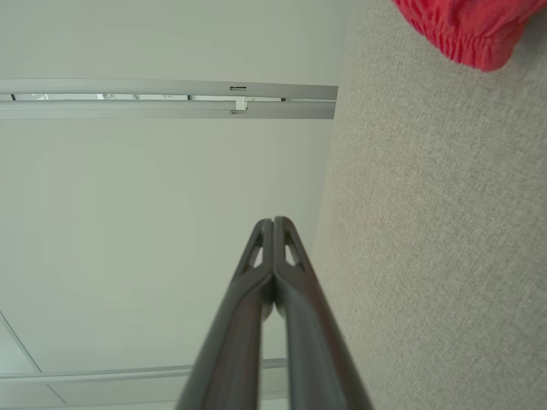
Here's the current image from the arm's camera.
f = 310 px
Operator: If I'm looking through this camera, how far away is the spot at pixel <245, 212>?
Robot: Approximately 82.6 cm
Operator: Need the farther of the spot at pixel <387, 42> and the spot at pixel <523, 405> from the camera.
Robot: The spot at pixel <387, 42>
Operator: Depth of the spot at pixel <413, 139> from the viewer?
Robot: Approximately 21.8 cm
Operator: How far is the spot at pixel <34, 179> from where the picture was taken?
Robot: Approximately 70.5 cm
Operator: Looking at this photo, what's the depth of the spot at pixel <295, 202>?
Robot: Approximately 82.6 cm
